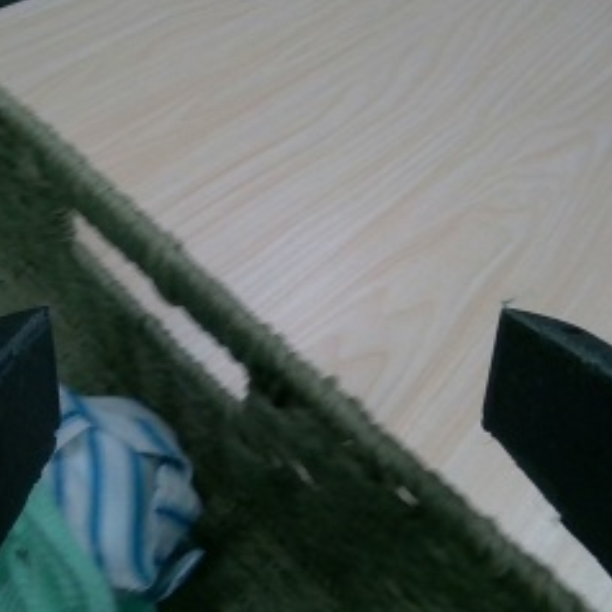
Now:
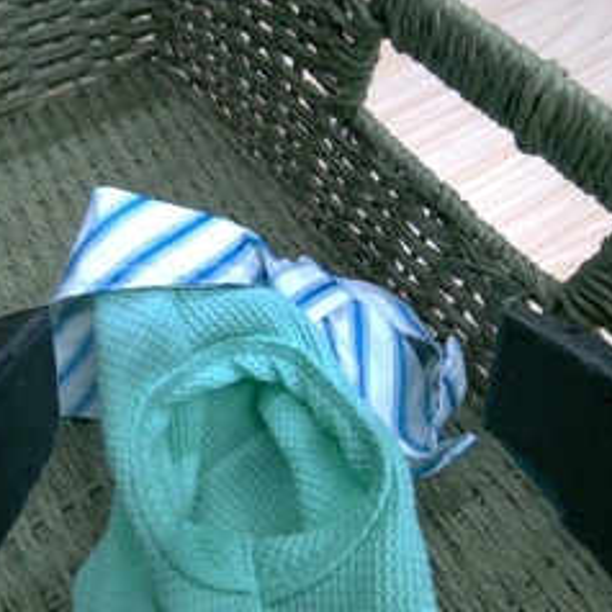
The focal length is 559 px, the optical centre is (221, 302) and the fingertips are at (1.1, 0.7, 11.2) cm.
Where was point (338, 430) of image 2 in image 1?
[58, 583]
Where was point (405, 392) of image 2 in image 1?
[141, 515]
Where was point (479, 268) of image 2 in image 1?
[184, 391]
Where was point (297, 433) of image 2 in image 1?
[29, 582]
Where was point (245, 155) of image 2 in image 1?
[21, 265]
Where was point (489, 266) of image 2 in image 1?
[191, 389]
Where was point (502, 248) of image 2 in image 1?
[198, 374]
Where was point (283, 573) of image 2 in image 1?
out of view
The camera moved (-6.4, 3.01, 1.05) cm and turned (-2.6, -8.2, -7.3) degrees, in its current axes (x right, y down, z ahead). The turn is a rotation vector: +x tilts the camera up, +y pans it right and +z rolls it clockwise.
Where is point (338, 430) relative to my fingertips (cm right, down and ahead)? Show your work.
In image 1: (58, 583)
Lens distortion: small
Corrected for the turn = (58, 583) rotated by (2.6, 8.2, 7.3) degrees = (114, 526)
Parallax in x = 114 - 338 = -224 px
Pixels from centre = 114 - 221 = -107 px
Depth = (focal length * move right - pixels from centre * move ahead) / parallax = (559 * (-6.4) - (-107) * 1.05) / (-224) = (-3577.6 - (-112.35)) / (-224) = -3465.25 / (-224) = 15.5 cm
Right of the camera = (x - centre x) * depth / focal length = (338 - 221) * 15.5 / 559 = 3.2 cm
Down from the camera = (y - centre y) * depth / focal length = (430 - 302) * 15.5 / 559 = 3.5 cm
Offset = (right, down, depth) - fingertips = (3.2, 3.5, 15.5) - (1.1, 0.7, 11.2) = (2.1, 2.8, 4.3) cm
If I closed now, would that point be between the fingertips? no
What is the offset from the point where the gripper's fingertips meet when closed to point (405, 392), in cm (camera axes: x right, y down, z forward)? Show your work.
In image 1: (141, 515)
Lens distortion: small
Corrected for the turn = (141, 515) rotated by (2.6, 8.2, 7.3) degrees = (198, 477)
Parallax in x = 198 - 405 = -207 px
Pixels from centre = 198 - 221 = -23 px
Depth = (focal length * move right - pixels from centre * move ahead) / parallax = (559 * (-6.4) - (-23) * 1.05) / (-207) = (-3577.6 - (-24.15)) / (-207) = -3553.45 / (-207) = 17.2 cm
Right of the camera = (x - centre x) * depth / focal length = (405 - 221) * 17.2 / 559 = 5.7 cm
Down from the camera = (y - centre y) * depth / focal length = (392 - 302) * 17.2 / 559 = 2.8 cm
Offset = (right, down, depth) - fingertips = (5.7, 2.8, 17.2) - (1.1, 0.7, 11.2) = (4.6, 2.1, 6.0) cm
If I closed now, would that point be between the fingertips? no
